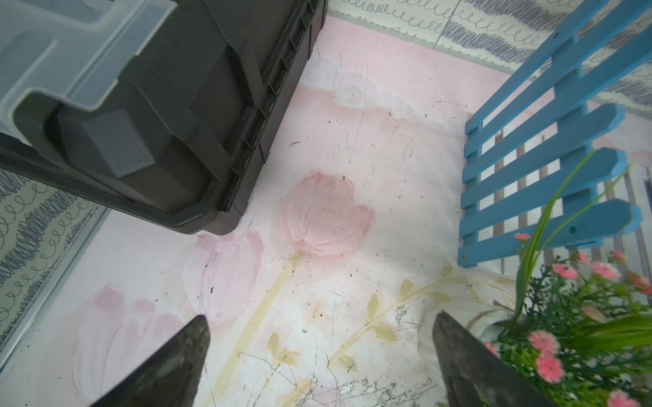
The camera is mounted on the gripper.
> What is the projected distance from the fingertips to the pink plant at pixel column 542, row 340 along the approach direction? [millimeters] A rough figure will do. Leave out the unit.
7
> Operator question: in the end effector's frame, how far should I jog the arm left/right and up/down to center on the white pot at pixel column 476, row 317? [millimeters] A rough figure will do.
right 135, then down 90
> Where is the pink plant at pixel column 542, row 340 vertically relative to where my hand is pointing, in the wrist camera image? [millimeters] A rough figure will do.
down 19
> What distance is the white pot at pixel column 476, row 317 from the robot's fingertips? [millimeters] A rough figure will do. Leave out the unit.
177
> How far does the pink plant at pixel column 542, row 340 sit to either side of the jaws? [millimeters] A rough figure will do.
right 106
